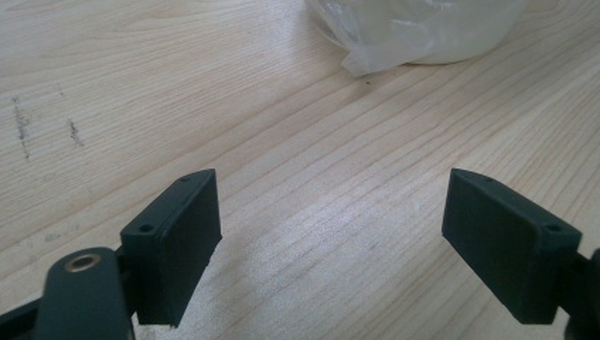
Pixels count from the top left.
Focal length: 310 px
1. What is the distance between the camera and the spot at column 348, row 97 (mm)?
163 millimeters
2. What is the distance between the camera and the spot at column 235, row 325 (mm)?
111 millimeters
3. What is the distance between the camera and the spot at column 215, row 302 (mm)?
114 millimeters
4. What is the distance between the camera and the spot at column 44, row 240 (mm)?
123 millimeters
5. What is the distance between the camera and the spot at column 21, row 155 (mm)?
141 millimeters
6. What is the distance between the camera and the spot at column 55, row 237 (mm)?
124 millimeters
